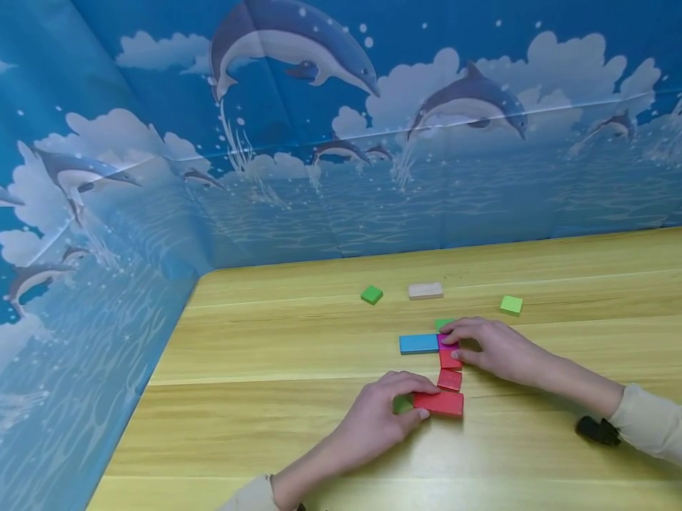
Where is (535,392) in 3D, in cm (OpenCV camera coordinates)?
(26.7, 20.9, 44.5)

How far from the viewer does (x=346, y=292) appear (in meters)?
0.645

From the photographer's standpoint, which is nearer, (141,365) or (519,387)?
(519,387)

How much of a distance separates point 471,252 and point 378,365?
308 mm

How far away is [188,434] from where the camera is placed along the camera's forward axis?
20.65 inches

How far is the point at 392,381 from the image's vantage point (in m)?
0.403

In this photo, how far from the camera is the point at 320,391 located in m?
0.517

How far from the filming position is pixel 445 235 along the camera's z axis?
0.635 m

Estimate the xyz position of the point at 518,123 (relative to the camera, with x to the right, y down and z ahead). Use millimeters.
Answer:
(227, -189, 417)

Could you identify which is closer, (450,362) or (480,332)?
(480,332)

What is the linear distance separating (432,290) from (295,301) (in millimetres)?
263

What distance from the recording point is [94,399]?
0.502 metres

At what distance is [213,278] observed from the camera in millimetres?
756

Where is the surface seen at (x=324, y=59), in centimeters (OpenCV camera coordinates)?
(-1.8, -24.4, 37.9)

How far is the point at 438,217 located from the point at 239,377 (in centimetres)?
45.0

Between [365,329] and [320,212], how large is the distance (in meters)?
0.234

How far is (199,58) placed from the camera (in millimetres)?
392

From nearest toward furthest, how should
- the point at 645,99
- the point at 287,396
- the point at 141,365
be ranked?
the point at 645,99 → the point at 287,396 → the point at 141,365

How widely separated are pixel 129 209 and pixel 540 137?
640mm

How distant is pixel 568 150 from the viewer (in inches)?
17.62

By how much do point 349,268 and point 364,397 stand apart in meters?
0.334

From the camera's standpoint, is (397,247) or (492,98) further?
(397,247)

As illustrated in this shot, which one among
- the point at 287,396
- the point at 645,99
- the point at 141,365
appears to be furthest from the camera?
the point at 141,365
